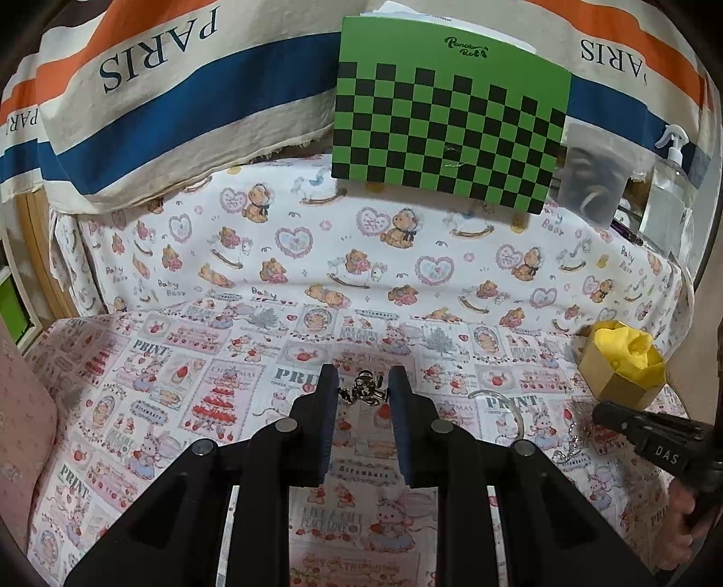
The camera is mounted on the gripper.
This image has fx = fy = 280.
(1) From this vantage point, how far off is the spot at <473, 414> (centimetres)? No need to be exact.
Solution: Estimated at 19 cm.
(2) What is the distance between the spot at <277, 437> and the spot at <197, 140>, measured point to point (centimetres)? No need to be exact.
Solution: It's about 25 cm.
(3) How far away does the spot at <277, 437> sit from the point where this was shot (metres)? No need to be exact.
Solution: It's roughly 0.07 m from the lens.
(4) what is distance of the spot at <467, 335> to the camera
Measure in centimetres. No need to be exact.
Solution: Maybe 27 cm.
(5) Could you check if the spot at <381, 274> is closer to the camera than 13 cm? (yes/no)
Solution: no
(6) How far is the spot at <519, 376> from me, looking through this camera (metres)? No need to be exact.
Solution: 0.23 m from the camera.
